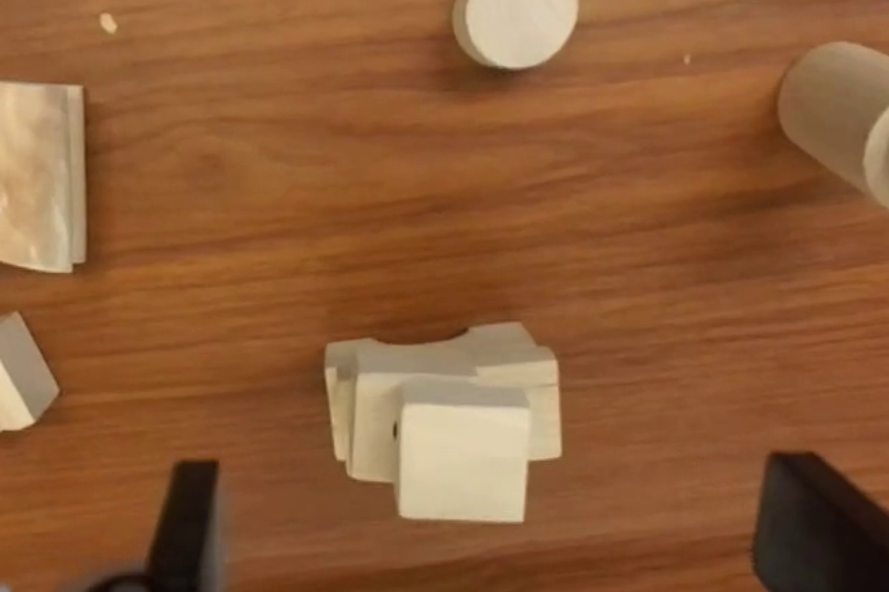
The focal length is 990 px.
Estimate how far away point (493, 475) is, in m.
0.234
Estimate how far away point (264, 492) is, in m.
0.337
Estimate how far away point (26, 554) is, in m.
0.347
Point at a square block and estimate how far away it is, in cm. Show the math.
Position in the image: (463, 416)
Edge pixels: (460, 519), (466, 381)
Size in the image = sqrt((466 - 460)^2 + (519 - 381)^2) = 138 px
Actual size: about 3.3 cm
Depth = focal length * actual size / size in the image = 990 * 3.3 / 138 = 23.7 cm
